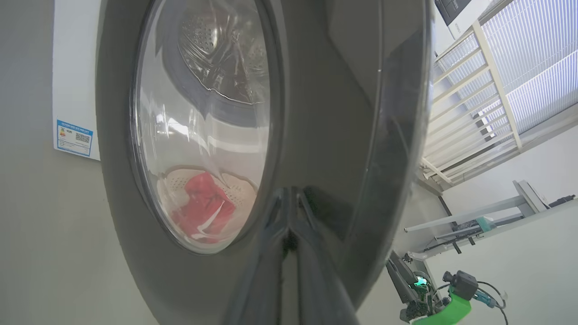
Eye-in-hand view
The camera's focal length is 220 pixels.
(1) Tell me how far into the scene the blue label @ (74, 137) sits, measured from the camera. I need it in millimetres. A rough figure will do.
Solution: roughly 443 mm
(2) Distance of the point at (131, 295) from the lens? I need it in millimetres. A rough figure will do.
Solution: roughly 485 mm
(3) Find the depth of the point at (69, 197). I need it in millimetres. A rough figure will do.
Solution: roughly 511 mm
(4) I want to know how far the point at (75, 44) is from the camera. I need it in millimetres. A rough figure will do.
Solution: roughly 324 mm
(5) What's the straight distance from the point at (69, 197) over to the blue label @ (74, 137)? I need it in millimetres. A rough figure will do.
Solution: roughly 177 mm
